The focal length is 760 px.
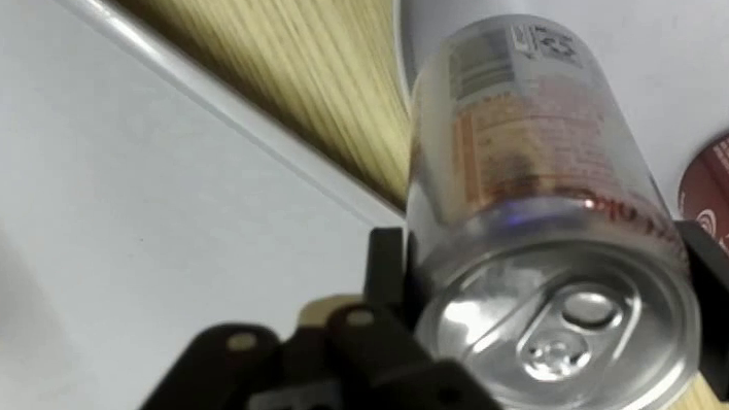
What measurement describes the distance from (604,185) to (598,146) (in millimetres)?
15

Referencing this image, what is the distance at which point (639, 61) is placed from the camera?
0.276m

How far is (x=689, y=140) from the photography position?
0.942 feet

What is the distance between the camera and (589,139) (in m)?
0.151

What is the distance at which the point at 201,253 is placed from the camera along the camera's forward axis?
344mm

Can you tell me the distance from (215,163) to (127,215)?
0.051 m

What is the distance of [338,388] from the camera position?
0.388ft

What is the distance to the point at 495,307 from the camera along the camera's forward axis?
13.5 centimetres

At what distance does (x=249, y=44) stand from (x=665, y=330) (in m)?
0.206

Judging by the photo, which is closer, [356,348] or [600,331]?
[356,348]

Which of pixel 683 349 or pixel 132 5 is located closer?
pixel 683 349

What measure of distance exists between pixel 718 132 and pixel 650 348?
177 millimetres

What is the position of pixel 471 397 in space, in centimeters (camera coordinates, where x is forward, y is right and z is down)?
(9.7, 1.4, 2.5)

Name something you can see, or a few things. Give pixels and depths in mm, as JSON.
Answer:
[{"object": "tray", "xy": [62, 112], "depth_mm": 319}, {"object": "silver can", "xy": [539, 123], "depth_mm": 155}]

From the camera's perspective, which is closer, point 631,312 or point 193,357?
point 193,357

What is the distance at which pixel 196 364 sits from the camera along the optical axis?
0.369ft

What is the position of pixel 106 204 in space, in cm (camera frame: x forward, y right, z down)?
(33.8, -11.3, 0.0)

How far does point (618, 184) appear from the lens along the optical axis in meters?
0.139
